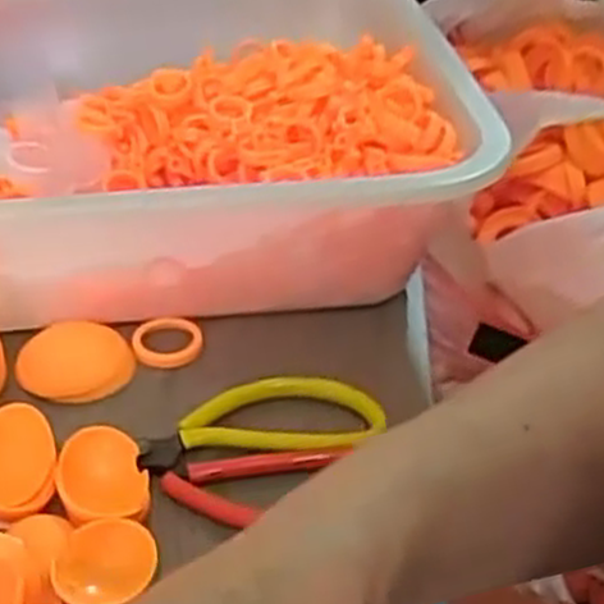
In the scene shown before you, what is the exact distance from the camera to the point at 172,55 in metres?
0.699

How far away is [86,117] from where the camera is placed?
21.23 inches

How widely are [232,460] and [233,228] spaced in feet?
0.344

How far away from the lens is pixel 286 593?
21.6cm

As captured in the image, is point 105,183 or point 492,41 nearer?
point 105,183

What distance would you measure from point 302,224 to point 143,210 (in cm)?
7.4

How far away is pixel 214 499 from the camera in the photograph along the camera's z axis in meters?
0.398

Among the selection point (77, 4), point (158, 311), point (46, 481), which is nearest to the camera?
point (46, 481)

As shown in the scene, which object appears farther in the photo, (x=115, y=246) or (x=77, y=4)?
(x=77, y=4)

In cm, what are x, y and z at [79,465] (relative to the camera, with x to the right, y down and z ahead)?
(-9.0, 6.6, 39.3)

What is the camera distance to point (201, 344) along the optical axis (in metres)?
0.488

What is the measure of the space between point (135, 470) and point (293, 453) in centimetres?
6.9

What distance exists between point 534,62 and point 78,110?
0.474 m

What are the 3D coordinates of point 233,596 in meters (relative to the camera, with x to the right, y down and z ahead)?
(-0.015, 0.065, 0.214)

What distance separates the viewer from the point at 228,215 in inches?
17.36

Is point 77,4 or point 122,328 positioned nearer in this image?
point 122,328

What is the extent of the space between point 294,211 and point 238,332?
0.286 feet

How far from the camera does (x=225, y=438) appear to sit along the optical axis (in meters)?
0.429

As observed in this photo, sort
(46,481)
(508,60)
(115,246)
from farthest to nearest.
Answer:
(508,60) > (115,246) > (46,481)

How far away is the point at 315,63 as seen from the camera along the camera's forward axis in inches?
21.47

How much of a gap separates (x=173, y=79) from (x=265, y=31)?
17.1 centimetres

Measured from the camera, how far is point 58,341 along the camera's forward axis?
48.2cm

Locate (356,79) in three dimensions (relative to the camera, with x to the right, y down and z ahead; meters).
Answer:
(0.027, -0.114, 0.541)
